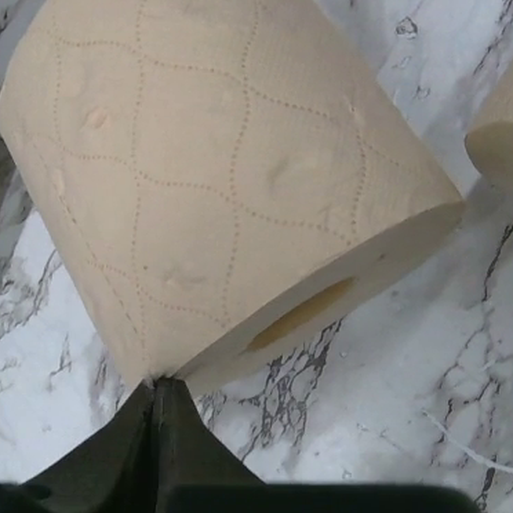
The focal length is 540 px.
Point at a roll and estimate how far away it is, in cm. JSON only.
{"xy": [230, 185], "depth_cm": 12.3}
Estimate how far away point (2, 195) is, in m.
0.309
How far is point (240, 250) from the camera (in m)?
0.122
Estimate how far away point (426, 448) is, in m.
0.197
